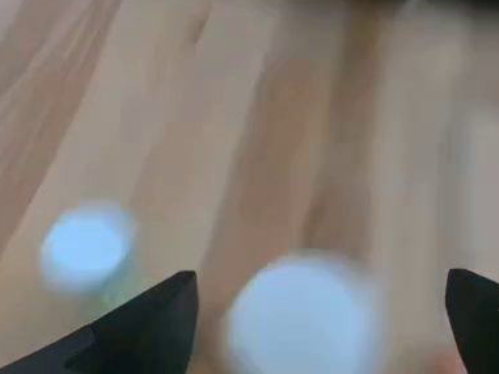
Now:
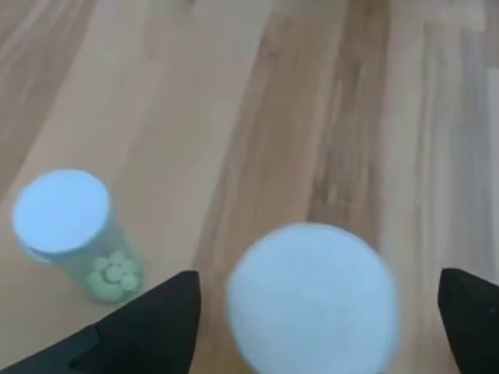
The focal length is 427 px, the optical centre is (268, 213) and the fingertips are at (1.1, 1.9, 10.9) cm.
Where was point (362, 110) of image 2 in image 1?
[354, 142]
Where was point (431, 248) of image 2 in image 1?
[413, 275]
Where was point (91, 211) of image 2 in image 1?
[112, 249]
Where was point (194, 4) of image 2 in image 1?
[197, 43]
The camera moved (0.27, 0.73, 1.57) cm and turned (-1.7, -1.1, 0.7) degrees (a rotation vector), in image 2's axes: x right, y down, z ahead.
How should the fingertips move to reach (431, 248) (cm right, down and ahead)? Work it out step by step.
Same point in image 1: (413, 275)
Lens distortion: small
With the camera's turn undone = (413, 275) rotated by (1.7, 1.1, -0.7) degrees = (422, 261)
Disparity in y = 261 − 248 = 13 px
Pixels from centre = 261 − 213 = 48 px
Depth = (focal length × move down − pixels from centre × move ahead) / disparity = (427 × 0.73 − 48 × 1.57) / 13 = (311.71 − 75.36) / 13 = 236.35 / 13 = 18.2 cm
Right of the camera = (x − centre x) × depth / focal length = (431 − 268) × 18.2 / 427 = 6.9 cm
Down from the camera = (y − centre y) × depth / focal length = (248 − 213) × 18.2 / 427 = 1.5 cm
From the fingertips = (right, down, depth) − fingertips = (6.9, 1.5, 18.2) − (1.1, 1.9, 10.9) = (5.8, -0.4, 7.3) cm
Is that point where the fingertips would close? no
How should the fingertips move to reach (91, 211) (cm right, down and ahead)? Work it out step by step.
Same point in image 1: (112, 249)
Lens distortion: small
With the camera's turn undone = (112, 249) rotated by (1.7, 1.1, -0.7) degrees = (122, 238)
Disparity in x = 122 − 91 = 31 px
Pixels from centre = 122 − 268 = -146 px
Depth = (focal length × move right − pixels from centre × move ahead) / disparity = (427 × 0.27 − (-146) × 1.57) / 31 = (115.29 − (-229.22)) / 31 = 344.51 / 31 = 11.1 cm
Right of the camera = (x − centre x) × depth / focal length = (91 − 268) × 11.1 / 427 = -4.6 cm
Down from the camera = (y − centre y) × depth / focal length = (211 − 213) × 11.1 / 427 = -0.1 cm
From the fingertips = (right, down, depth) − fingertips = (-4.6, -0.1, 11.1) − (1.1, 1.9, 10.9) = (-5.7, -2.0, 0.2) cm
Is that point where the fingertips would close? no
